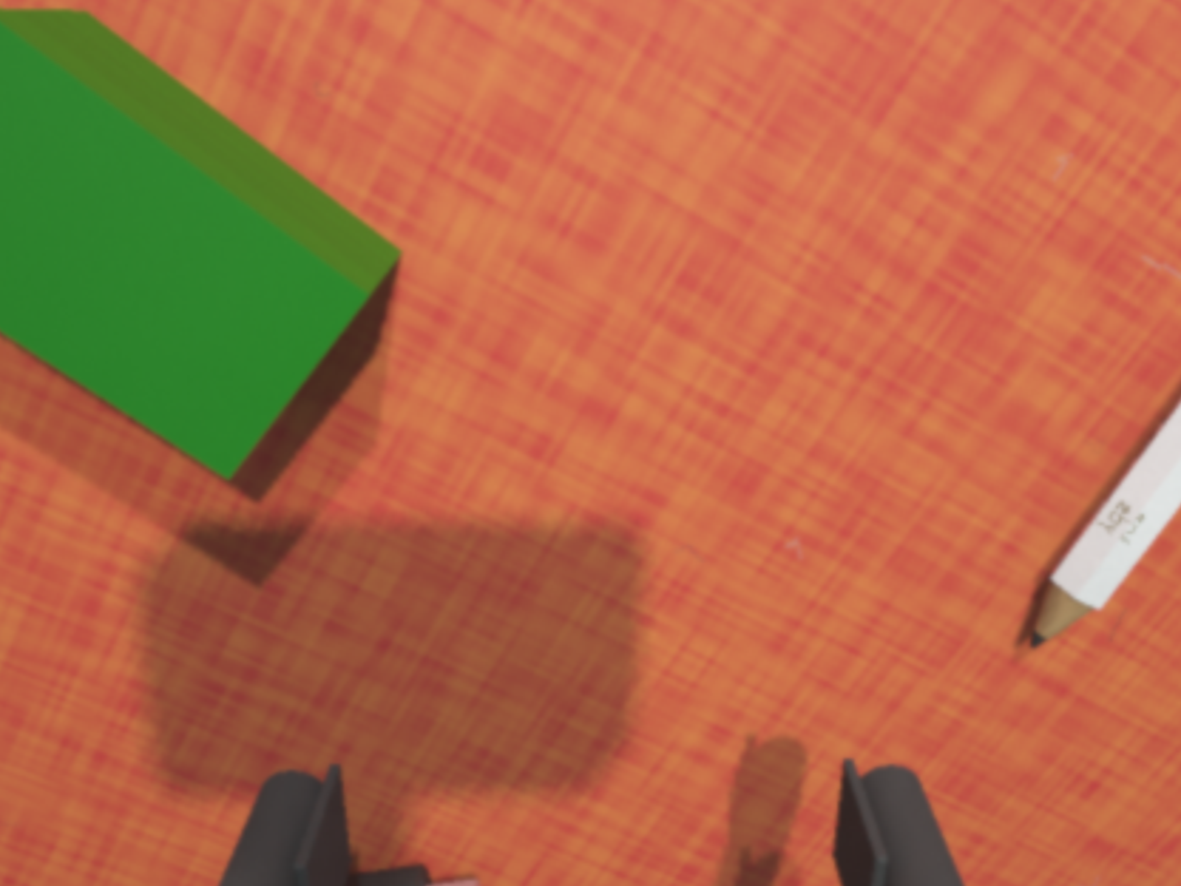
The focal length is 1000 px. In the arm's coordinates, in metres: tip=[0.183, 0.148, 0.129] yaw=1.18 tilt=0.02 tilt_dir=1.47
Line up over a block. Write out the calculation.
Block: pixel (123, 228)
Where the gripper would land: (590, 644)
Gap right in the picture ≈ -0.051 m
Gap up in the picture ≈ 0.072 m
Picture right, in the arm's axes = (cos(yaw), sin(yaw)) = (cos(1.18), sin(1.18)) = (0.381, 0.925)
Picture up, in the arm's axes = (-sin(yaw), cos(yaw)) = (-0.925, 0.381)
Move = gap right × picture right + gap up × picture up = -0.051 × (0.381, 0.925) + 0.072 × (-0.925, 0.381) = (-0.086, -0.020) m
New position = tip + move = (0.183, 0.148) + (-0.086, -0.020) = (0.097, 0.128) m
Distance to move = √((-0.086)² + (-0.020)²) = 0.088 m
Lined up before moving (within 0.02 m)? 0.088 ≥ 0.02, so no
